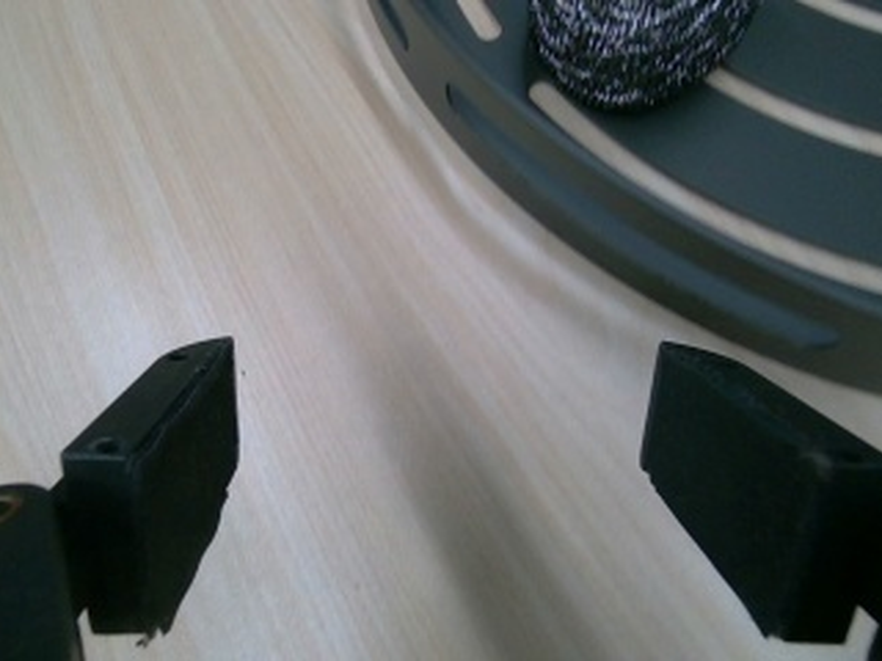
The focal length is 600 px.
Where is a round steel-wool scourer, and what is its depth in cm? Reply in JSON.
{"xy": [629, 48], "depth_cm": 15.4}
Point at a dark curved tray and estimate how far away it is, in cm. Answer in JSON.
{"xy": [875, 210], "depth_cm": 16.0}
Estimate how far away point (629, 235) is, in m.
0.153
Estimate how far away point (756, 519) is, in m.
0.073
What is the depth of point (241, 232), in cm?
18.5
